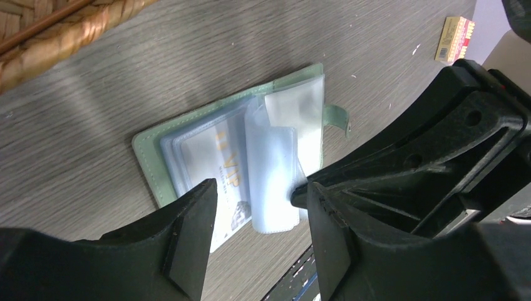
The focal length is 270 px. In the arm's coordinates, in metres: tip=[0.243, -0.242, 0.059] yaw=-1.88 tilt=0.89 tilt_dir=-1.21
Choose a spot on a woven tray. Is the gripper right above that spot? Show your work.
Woven tray: at (52, 23)
Spot straight below the gripper: (223, 166)
Gap right in the picture ~ -0.070 m
Gap up in the picture ~ 0.079 m
Picture right, in the arm's axes = (cos(yaw), sin(yaw)) = (cos(-1.88), sin(-1.88)) = (-0.304, -0.953)
Picture up, in the arm's axes = (-sin(yaw), cos(yaw)) = (0.953, -0.304)
Move = gap right * picture right + gap up * picture up = -0.070 * (-0.304, -0.953) + 0.079 * (0.953, -0.304) = (0.097, 0.043) m
New position = tip + move = (0.243, -0.242) + (0.097, 0.043) = (0.340, -0.199) m
Length of the move = sqrt(0.097**2 + 0.043**2) = 0.106 m
Lined up (within 0.02 m)? 0.106 >= 0.02, so no
